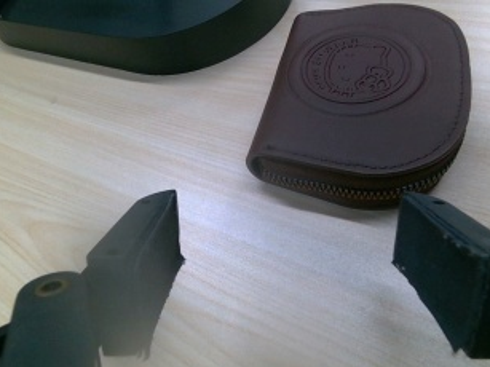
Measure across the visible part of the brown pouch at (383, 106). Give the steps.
Real size ~ 8.5 cm
Endpoints: (277, 73), (463, 131)
Size in the image = sqrt((463 - 277)**2 + (131 - 73)**2) = 195 px
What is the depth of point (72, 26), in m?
0.284
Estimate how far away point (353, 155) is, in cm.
13.4
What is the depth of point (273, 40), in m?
0.220
